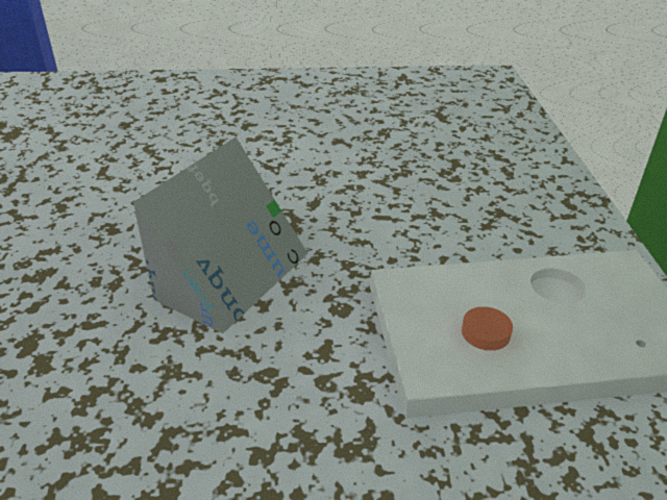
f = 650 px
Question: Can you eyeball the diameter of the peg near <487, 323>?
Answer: 0.03 m.

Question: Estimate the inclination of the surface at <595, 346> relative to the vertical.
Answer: 90 deg.

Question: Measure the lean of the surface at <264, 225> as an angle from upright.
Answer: 37 deg.

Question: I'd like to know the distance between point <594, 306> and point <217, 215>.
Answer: 0.24 m.

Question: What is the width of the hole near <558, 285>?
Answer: 0.03 m.

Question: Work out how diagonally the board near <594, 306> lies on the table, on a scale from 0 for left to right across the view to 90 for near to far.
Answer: 8 deg.

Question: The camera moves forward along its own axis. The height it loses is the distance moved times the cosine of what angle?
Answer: 52 deg.

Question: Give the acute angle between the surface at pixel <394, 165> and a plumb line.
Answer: 90 deg.

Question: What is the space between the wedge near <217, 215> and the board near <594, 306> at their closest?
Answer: 0.06 m.

